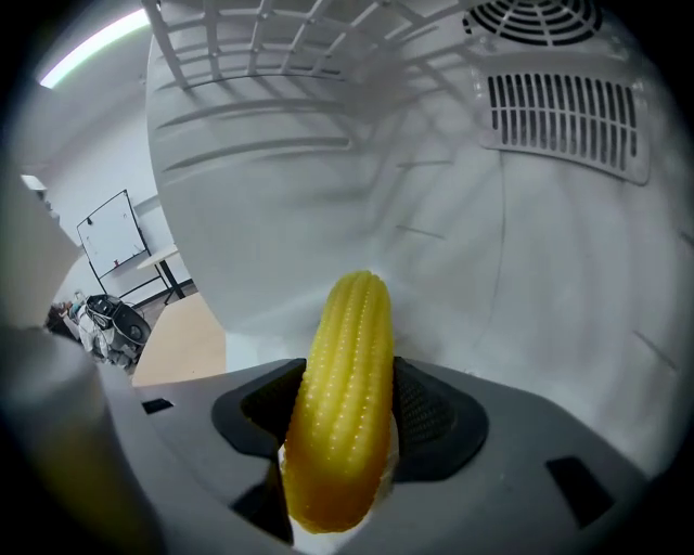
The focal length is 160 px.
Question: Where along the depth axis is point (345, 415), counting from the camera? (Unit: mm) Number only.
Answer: 63

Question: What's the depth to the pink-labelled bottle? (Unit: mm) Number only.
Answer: Not visible

